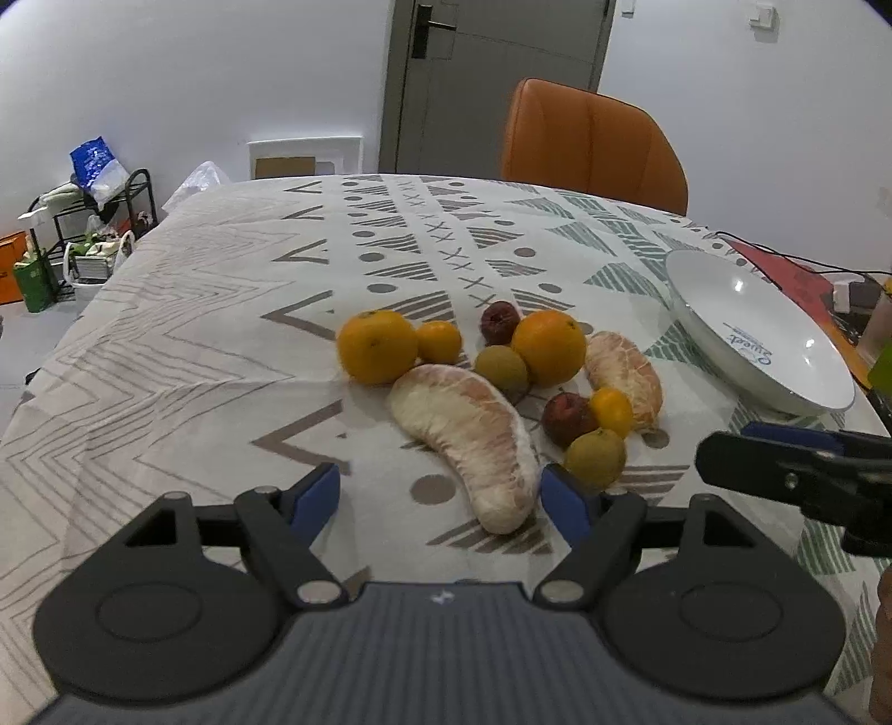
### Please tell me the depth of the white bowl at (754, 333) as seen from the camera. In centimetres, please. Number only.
30

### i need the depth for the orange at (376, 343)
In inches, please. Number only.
7

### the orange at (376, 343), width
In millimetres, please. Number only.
38

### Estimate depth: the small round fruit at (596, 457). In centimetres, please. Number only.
16

